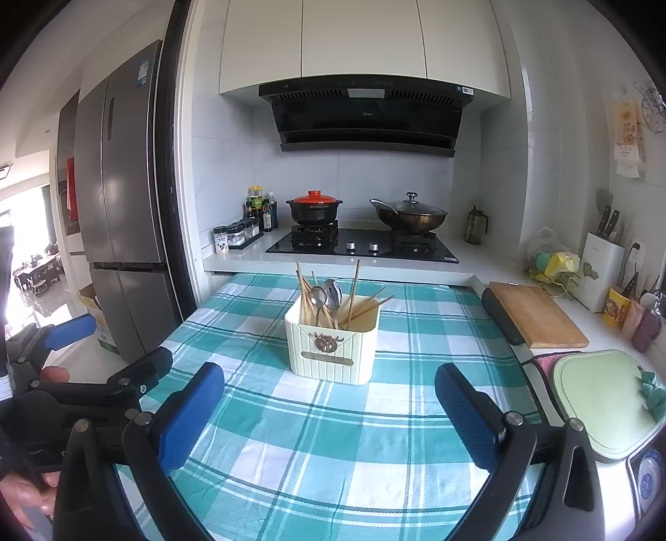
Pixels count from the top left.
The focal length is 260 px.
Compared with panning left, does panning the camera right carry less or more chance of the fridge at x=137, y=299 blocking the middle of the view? less
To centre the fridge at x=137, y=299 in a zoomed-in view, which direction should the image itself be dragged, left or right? right
